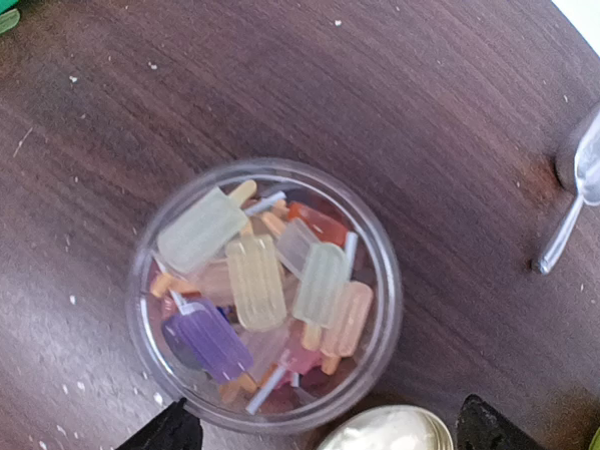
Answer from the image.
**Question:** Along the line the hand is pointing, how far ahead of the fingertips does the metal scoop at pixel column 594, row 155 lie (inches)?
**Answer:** 5.2 inches.

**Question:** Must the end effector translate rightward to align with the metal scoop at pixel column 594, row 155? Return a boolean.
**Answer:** True

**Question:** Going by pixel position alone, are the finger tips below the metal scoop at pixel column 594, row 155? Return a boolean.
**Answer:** True.

